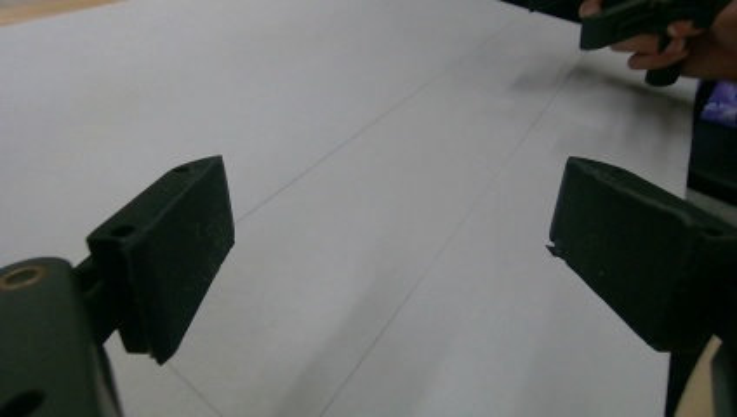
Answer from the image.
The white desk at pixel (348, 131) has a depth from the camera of 26.1 centimeters.
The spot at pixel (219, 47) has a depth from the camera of 32.7 centimeters.
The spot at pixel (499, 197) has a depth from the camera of 23.1 centimeters.
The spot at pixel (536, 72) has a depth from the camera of 36.5 centimeters.
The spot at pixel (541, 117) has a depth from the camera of 30.6 centimeters.
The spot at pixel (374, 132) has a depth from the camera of 26.4 centimeters.
